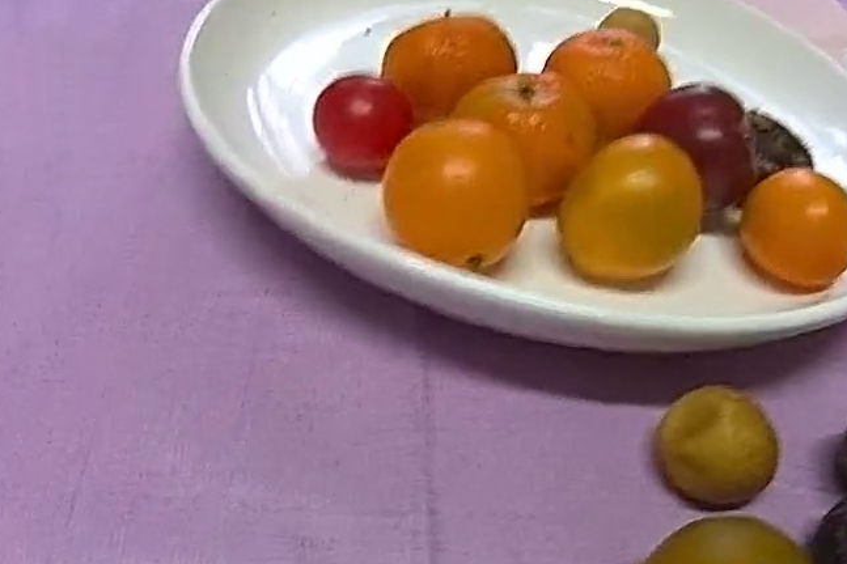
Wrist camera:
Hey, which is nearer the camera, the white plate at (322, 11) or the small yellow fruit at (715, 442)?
The small yellow fruit.
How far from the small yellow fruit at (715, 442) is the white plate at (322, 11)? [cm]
Approx. 22.8 centimeters.
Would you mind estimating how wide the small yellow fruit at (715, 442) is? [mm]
Approx. 29 millimeters.
